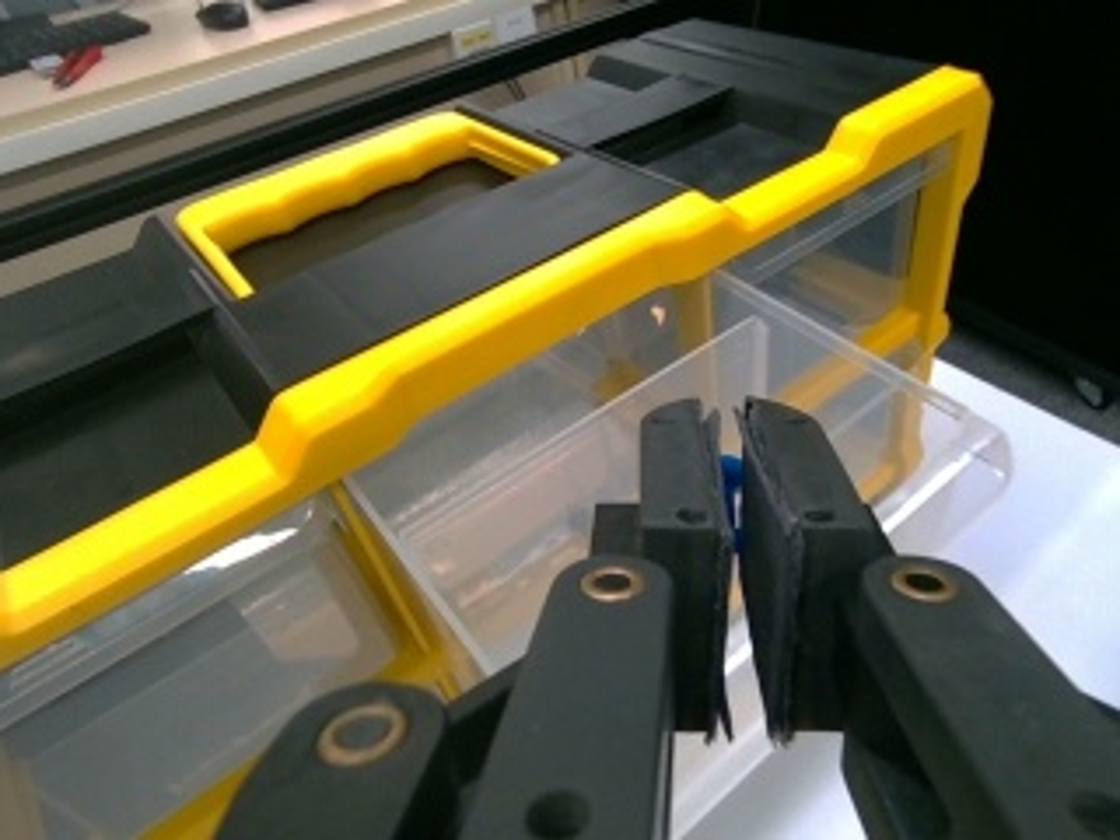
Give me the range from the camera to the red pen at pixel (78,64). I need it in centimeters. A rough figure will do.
119 centimeters.
